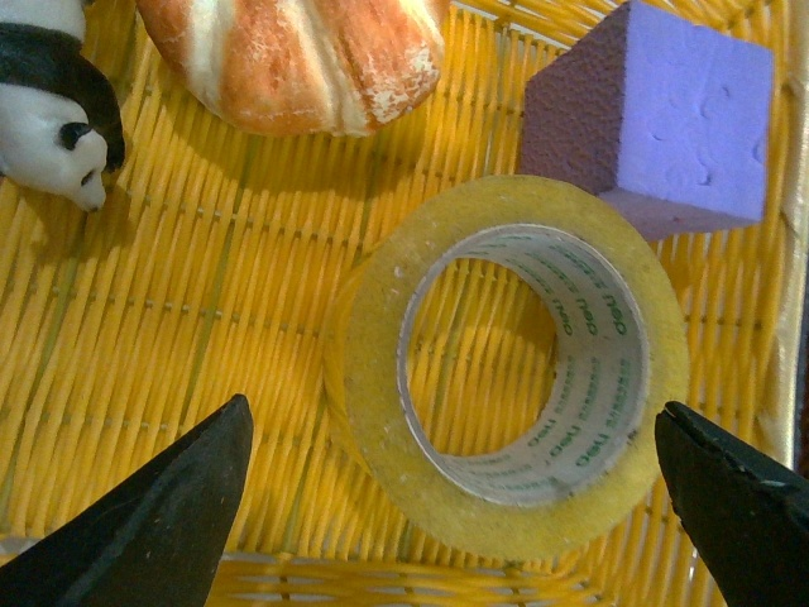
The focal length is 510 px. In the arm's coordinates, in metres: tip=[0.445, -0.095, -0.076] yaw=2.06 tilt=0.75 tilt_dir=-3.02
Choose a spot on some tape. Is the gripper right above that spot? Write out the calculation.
Tape: pixel (367, 380)
Where the gripper would land: (393, 411)
Error right in the picture: about -0.007 m
Error up in the picture: about 0.007 m
Picture right, in the arm's axes = (cos(yaw), sin(yaw)) = (cos(2.06), sin(2.06)) = (-0.470, 0.883)
Picture up, in the arm's axes = (-sin(yaw), cos(yaw)) = (-0.883, -0.470)
Move = error right * picture right + error up * picture up = -0.007 * (-0.470, 0.883) + 0.007 * (-0.883, -0.470) = (-0.003, -0.009) m
Target = tip + move = (0.445, -0.095) + (-0.003, -0.009) = (0.442, -0.104) m
Distance to move = sqrt((-0.003)^2 + (-0.009)^2) = 0.009 m
Lined up (within 0.02 m)? 0.009 < 0.02, so yes
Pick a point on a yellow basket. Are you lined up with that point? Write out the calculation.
Yellow basket: pixel (152, 329)
Where the gripper would land: (393, 411)
Error right in the picture: about -0.066 m
Error up in the picture: about 0.024 m
Picture right, in the arm's axes = (cos(yaw), sin(yaw)) = (cos(2.06), sin(2.06)) = (-0.470, 0.883)
Picture up, in the arm's axes = (-sin(yaw), cos(yaw)) = (-0.883, -0.470)
Move = error right * picture right + error up * picture up = -0.066 * (-0.470, 0.883) + 0.024 * (-0.883, -0.470) = (0.010, -0.070) m
Target = tip + move = (0.445, -0.095) + (0.010, -0.070) = (0.455, -0.165) m
Distance to move = sqrt(0.010^2 + (-0.070)^2) = 0.071 m
Lined up (within 0.02 m)? 0.071 >= 0.02, so no
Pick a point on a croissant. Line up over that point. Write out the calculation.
Croissant: pixel (297, 57)
Where the gripper would land: (393, 411)
Error right in the picture: about -0.030 m
Error up in the picture: about 0.095 m
Picture right, in the arm's axes = (cos(yaw), sin(yaw)) = (cos(2.06), sin(2.06)) = (-0.470, 0.883)
Picture up, in the arm's axes = (-sin(yaw), cos(yaw)) = (-0.883, -0.470)
Move = error right * picture right + error up * picture up = -0.030 * (-0.470, 0.883) + 0.095 * (-0.883, -0.470) = (-0.070, -0.071) m
Target = tip + move = (0.445, -0.095) + (-0.070, -0.071) = (0.375, -0.166) m
Distance to move = sqrt((-0.070)^2 + (-0.071)^2) = 0.100 m
Lined up before the move (within 0.02 m)? 0.100 >= 0.02, so no
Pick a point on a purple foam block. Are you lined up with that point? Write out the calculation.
Purple foam block: pixel (670, 120)
Where the gripper would land: (393, 411)
Error right in the picture: about 0.080 m
Error up in the picture: about 0.088 m
Picture right, in the arm's axes = (cos(yaw), sin(yaw)) = (cos(2.06), sin(2.06)) = (-0.470, 0.883)
Picture up, in the arm's axes = (-sin(yaw), cos(yaw)) = (-0.883, -0.470)
Move = error right * picture right + error up * picture up = 0.080 * (-0.470, 0.883) + 0.088 * (-0.883, -0.470) = (-0.115, 0.029) m
Target = tip + move = (0.445, -0.095) + (-0.115, 0.029) = (0.330, -0.066) m
Distance to move = sqrt((-0.115)^2 + 0.029^2) = 0.119 m
Lined up (within 0.02 m)? 0.119 >= 0.02, so no
